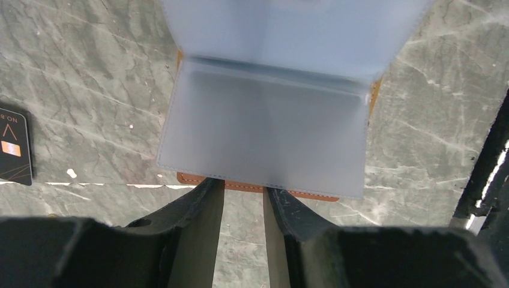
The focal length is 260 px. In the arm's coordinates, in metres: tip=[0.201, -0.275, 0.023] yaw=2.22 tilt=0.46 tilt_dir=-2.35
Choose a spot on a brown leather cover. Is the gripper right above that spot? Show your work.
Brown leather cover: pixel (189, 179)
Going straight down, the gripper lands at: (243, 175)
Error right in the image ≈ -0.034 m
Error up in the image ≈ -0.008 m
Image right, in the arm's axes = (cos(yaw), sin(yaw)) = (cos(2.22), sin(2.22)) = (-0.605, 0.797)
Image up, in the arm's axes = (-sin(yaw), cos(yaw)) = (-0.797, -0.605)
Move = error right × image right + error up × image up = -0.034 × (-0.605, 0.797) + (-0.008) × (-0.797, -0.605) = (0.027, -0.022) m
New position = tip + move = (0.201, -0.275) + (0.027, -0.022) = (0.228, -0.297) m
Distance to move = √(0.027² + (-0.022)²) = 0.035 m
Lined up (within 0.02 m)? 0.035 ≥ 0.02, so no
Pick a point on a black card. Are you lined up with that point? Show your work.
Black card: pixel (15, 148)
Going straight down, the gripper lands at: (243, 175)
Error right in the image ≈ -0.144 m
Error up in the image ≈ 0.009 m
Image right, in the arm's axes = (cos(yaw), sin(yaw)) = (cos(2.22), sin(2.22)) = (-0.605, 0.797)
Image up, in the arm's axes = (-sin(yaw), cos(yaw)) = (-0.797, -0.605)
Move = error right × image right + error up × image up = -0.144 × (-0.605, 0.797) + 0.009 × (-0.797, -0.605) = (0.080, -0.120) m
New position = tip + move = (0.201, -0.275) + (0.080, -0.120) = (0.281, -0.395) m
Distance to move = √(0.080² + (-0.120)²) = 0.144 m
Lined up (within 0.02 m)? 0.144 ≥ 0.02, so no
